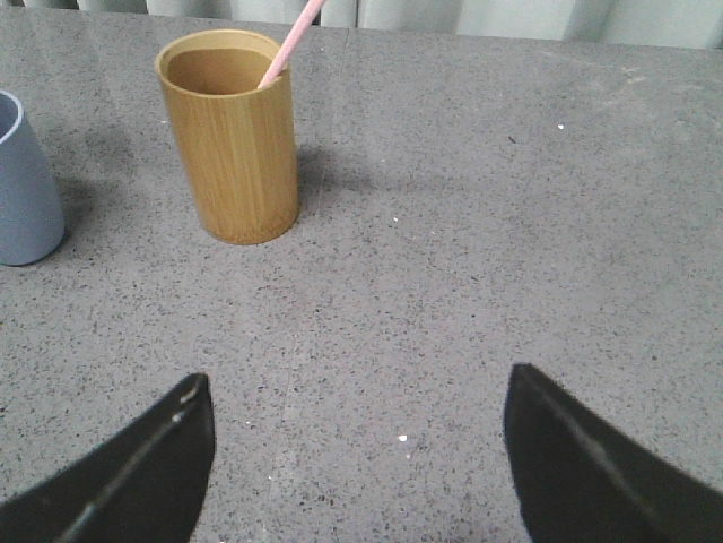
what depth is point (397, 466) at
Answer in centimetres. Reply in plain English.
Relative to the camera, point (397, 466) sits at a depth of 31.5 centimetres.
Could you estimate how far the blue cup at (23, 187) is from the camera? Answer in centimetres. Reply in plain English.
The camera sees the blue cup at (23, 187) at a depth of 35.8 centimetres.
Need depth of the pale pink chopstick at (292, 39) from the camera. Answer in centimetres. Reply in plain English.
The pale pink chopstick at (292, 39) lies at roughly 31.3 centimetres from the camera.
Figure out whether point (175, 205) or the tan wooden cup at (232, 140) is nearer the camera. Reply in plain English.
Of the two, the tan wooden cup at (232, 140) and point (175, 205), the one nearest the camera is the tan wooden cup at (232, 140).
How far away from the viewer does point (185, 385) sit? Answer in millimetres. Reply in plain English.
From the viewpoint of this photo, point (185, 385) is 105 millimetres away.
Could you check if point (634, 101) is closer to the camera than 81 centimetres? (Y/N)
Y
